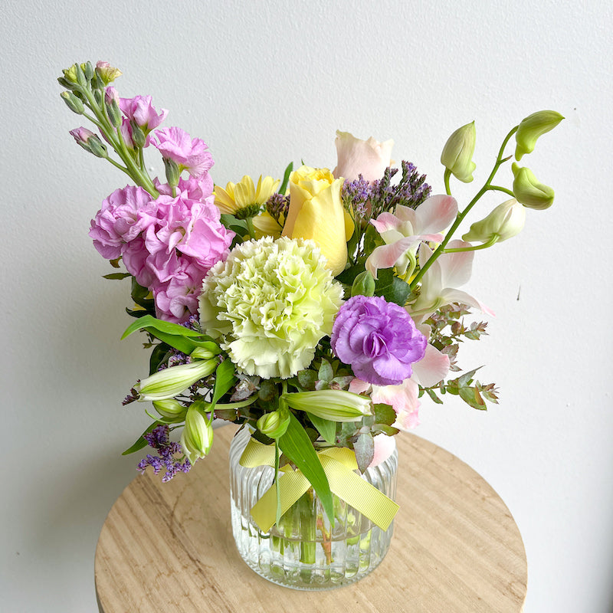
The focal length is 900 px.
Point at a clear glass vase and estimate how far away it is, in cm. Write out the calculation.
Position in the image: (306, 530)
Edge pixels: (231, 509), (386, 552)
Size in the image = sqrt((386 - 231)^2 + (552 - 509)^2) = 161 px
Physical size ≈ 10.4 cm
Depth = focal length * physical size / size in the image = 900 * 10.4 / 161 = 58.1 cm
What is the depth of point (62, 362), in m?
0.710
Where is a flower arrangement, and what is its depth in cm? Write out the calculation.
Position in the image: (293, 284)
Edge pixels: (93, 242), (484, 326)
Size in the image = sqrt((484 - 93)^2 + (326 - 242)^2) = 400 px
Physical size ≈ 22.1 cm
Depth = focal length * physical size / size in the image = 900 * 22.1 / 400 = 49.7 cm
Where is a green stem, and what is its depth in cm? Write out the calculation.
Position in the image: (464, 211)
Edge pixels: (412, 288), (518, 126)
Size in the image = sqrt((518 - 412)^2 + (288 - 126)^2) = 194 px
Physical size ≈ 10.5 cm
Depth = focal length * physical size / size in the image = 900 * 10.5 / 194 = 48.7 cm
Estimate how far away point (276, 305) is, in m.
0.470
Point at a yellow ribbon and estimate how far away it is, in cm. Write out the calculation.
Position in the image: (300, 484)
Edge pixels: (239, 463), (398, 506)
Size in the image = sqrt((398 - 239)^2 + (506 - 463)^2) = 165 px
Physical size ≈ 10.1 cm
Depth = focal length * physical size / size in the image = 900 * 10.1 / 165 = 55.1 cm
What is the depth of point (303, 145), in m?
0.686
